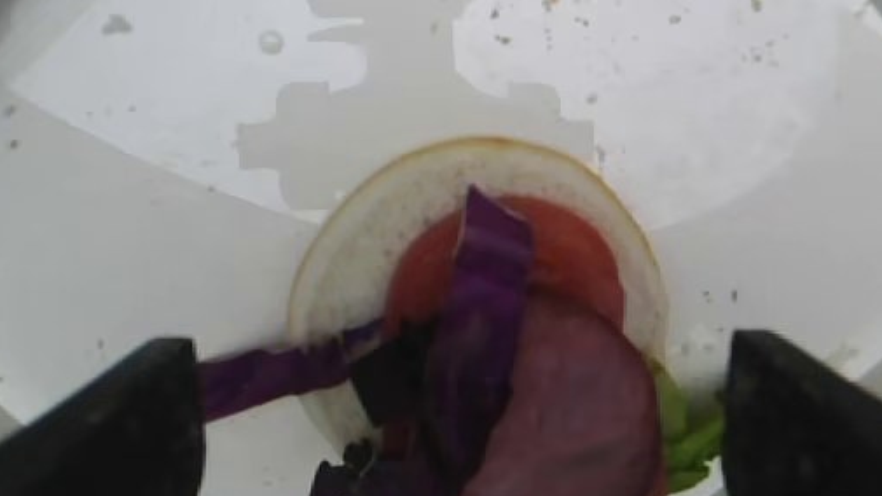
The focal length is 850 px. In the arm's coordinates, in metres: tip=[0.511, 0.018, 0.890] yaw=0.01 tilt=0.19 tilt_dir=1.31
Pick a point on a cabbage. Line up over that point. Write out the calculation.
Cabbage: at (441, 402)
Going straight down, the gripper lands at: (445, 265)
Gap right in the picture ≈ -0.002 m
Gap up in the picture ≈ -0.026 m
Picture right, in the arm's axes = (cos(yaw), sin(yaw)) = (cos(0.01), sin(0.01)) = (1.000, 0.010)
Picture up, in the arm's axes = (-sin(yaw), cos(yaw)) = (-0.010, 1.000)
Move = gap right * picture right + gap up * picture up = -0.002 * (1.000, 0.010) + (-0.026) * (-0.010, 1.000) = (-0.002, -0.026) m
Target = tip + move = (0.511, 0.018) + (-0.002, -0.026) = (0.509, -0.008) m
Distance to move = sqrt((-0.002)^2 + (-0.026)^2) = 0.026 m
Lined up before moving (within 0.02 m)? 0.026 >= 0.02, so no
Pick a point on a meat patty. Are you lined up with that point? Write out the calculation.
Meat patty: at (571, 421)
Going straight down, the gripper lands at: (445, 265)
Gap right in the picture ≈ 0.028 m
Gap up in the picture ≈ -0.035 m
Picture right, in the arm's axes = (cos(yaw), sin(yaw)) = (cos(0.01), sin(0.01)) = (1.000, 0.010)
Picture up, in the arm's axes = (-sin(yaw), cos(yaw)) = (-0.010, 1.000)
Move = gap right * picture right + gap up * picture up = 0.028 * (1.000, 0.010) + (-0.035) * (-0.010, 1.000) = (0.028, -0.035) m
Target = tip + move = (0.511, 0.018) + (0.028, -0.035) = (0.539, -0.017) m
Distance to move = sqrt(0.028^2 + (-0.035)^2) = 0.045 m
Lined up (within 0.02 m)? 0.045 >= 0.02, so no
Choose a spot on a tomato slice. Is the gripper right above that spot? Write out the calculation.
Tomato slice: at (573, 252)
Going straight down, the gripper lands at: (445, 265)
Gap right in the picture ≈ 0.030 m
Gap up in the picture ≈ 0.000 m
Picture right, in the arm's axes = (cos(yaw), sin(yaw)) = (cos(0.01), sin(0.01)) = (1.000, 0.010)
Picture up, in the arm's axes = (-sin(yaw), cos(yaw)) = (-0.010, 1.000)
Move = gap right * picture right + gap up * picture up = 0.030 * (1.000, 0.010) + 0.000 * (-0.010, 1.000) = (0.030, 0.000) m
Target = tip + move = (0.511, 0.018) + (0.030, 0.000) = (0.541, 0.018) m
Distance to move = sqrt(0.030^2 + 0.000^2) = 0.030 m
Lined up (within 0.02 m)? 0.030 >= 0.02, so no
